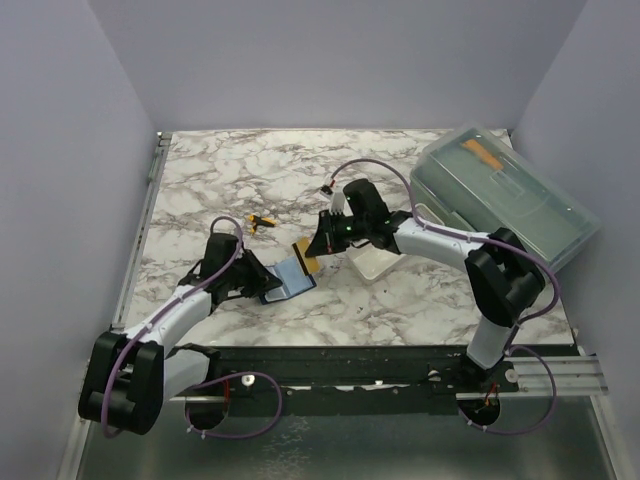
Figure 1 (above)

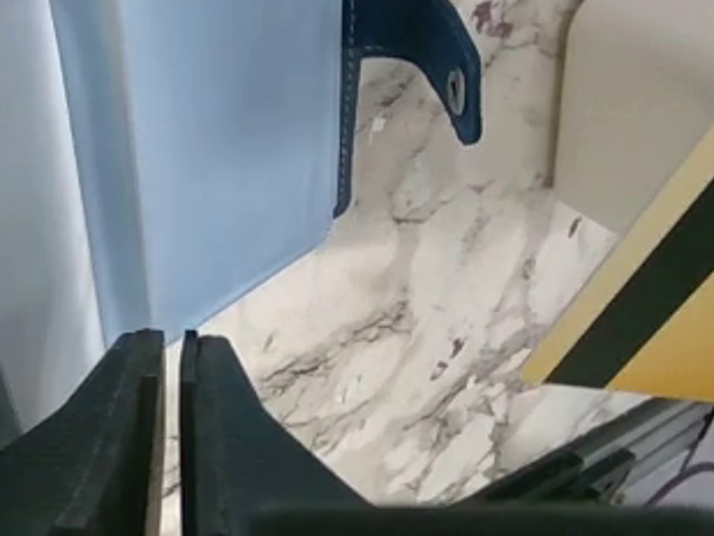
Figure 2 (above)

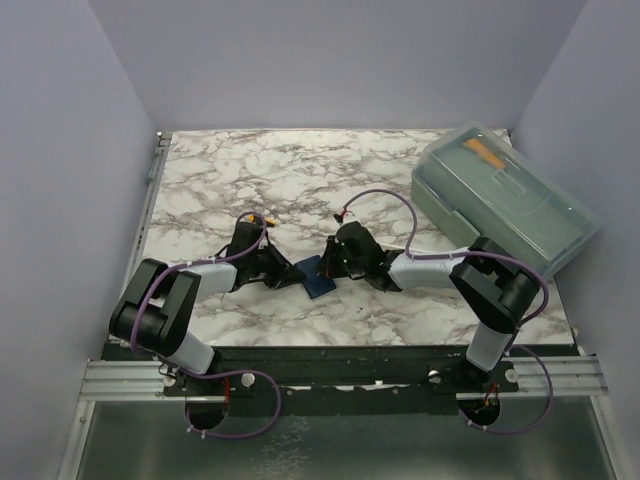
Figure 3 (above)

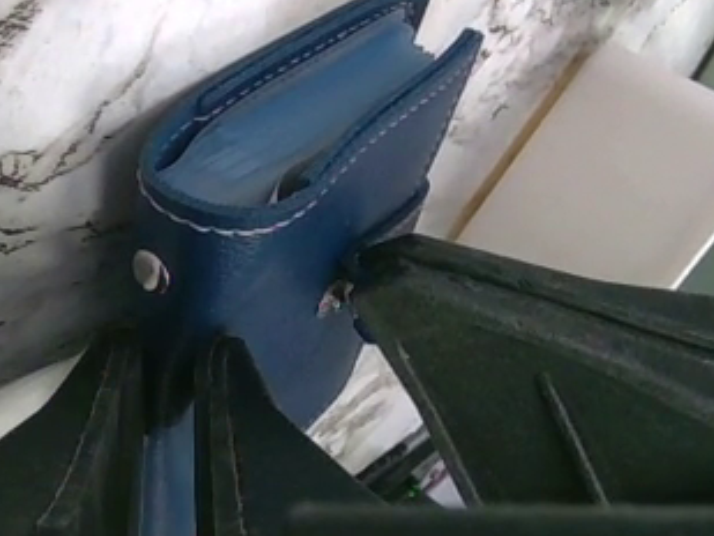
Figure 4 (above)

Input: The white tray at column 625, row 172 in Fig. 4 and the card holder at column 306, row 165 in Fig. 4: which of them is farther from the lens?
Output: It would be the white tray.
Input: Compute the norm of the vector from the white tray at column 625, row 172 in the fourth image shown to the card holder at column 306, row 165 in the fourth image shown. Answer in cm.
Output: Roughly 17.3cm in a straight line.
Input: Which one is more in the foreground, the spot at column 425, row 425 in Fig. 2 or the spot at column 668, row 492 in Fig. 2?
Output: The spot at column 425, row 425 in Fig. 2 is the nearer one.
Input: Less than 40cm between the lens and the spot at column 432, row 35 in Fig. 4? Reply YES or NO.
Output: YES
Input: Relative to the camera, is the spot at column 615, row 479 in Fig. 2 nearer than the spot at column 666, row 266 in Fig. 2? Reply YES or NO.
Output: NO
